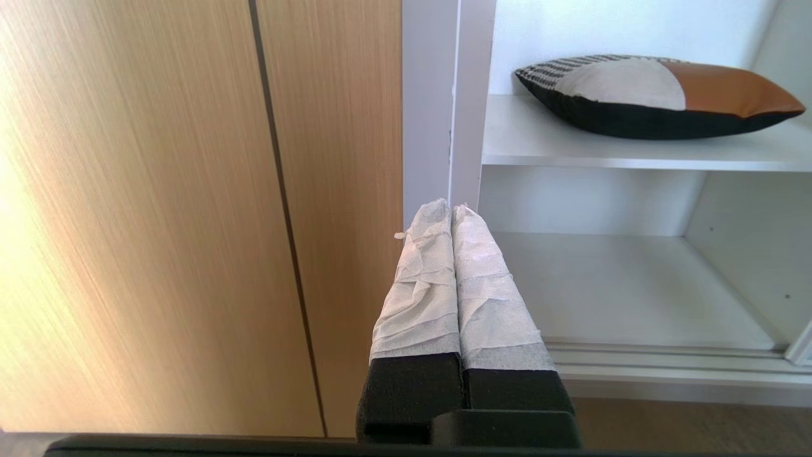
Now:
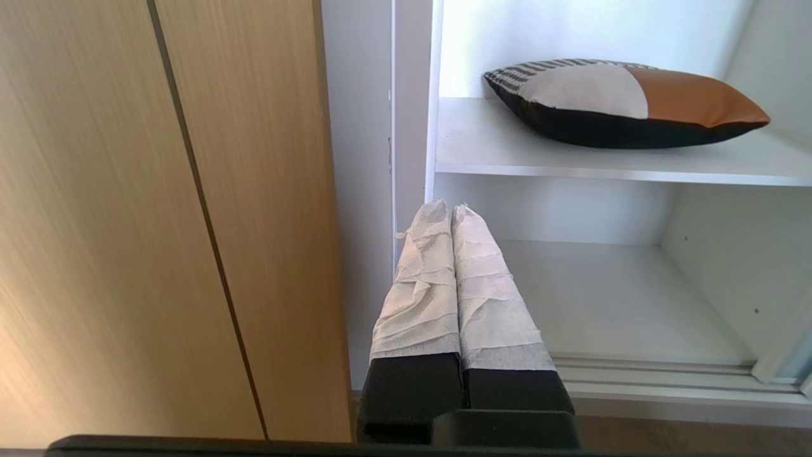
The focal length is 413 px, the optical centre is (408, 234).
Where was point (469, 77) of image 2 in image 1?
[499, 74]
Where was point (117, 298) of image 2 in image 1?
[192, 285]
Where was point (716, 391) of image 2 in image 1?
[750, 370]
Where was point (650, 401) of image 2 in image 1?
[687, 380]
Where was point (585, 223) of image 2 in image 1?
[612, 215]
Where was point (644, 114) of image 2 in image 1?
[682, 106]
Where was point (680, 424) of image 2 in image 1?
[715, 403]
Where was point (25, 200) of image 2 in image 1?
[115, 193]
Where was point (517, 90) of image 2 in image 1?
[554, 85]
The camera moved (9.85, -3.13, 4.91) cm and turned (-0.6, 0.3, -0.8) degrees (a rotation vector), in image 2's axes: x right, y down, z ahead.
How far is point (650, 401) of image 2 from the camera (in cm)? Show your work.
Same point in image 1: (687, 380)
Lens distortion: small
With the camera's turn undone = (687, 380) rotated by (0.6, -0.3, 0.8) degrees = (681, 378)
Shift in x = 681 - 650 = 31 px
Pixels from centre = 681 - 408 = 273 px
Depth = (focal length * move right - pixels from centre * move ahead) / shift = (413 * 9.85 - 273 * 4.91) / 31 = (4068.05 - 1340.43) / 31 = 2727.62 / 31 = 88.0 cm
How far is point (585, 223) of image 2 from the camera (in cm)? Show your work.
Same point in image 1: (612, 215)
Lens distortion: small
With the camera's turn undone = (612, 215) rotated by (0.6, -0.3, 0.8) degrees = (610, 214)
Shift in x = 610 - 585 = 25 px
Pixels from centre = 610 - 408 = 202 px
Depth = (focal length * move right - pixels from centre * move ahead) / shift = (413 * 9.85 - 202 * 4.91) / 25 = (4068.05 - 991.82) / 25 = 3076.23 / 25 = 123.0 cm
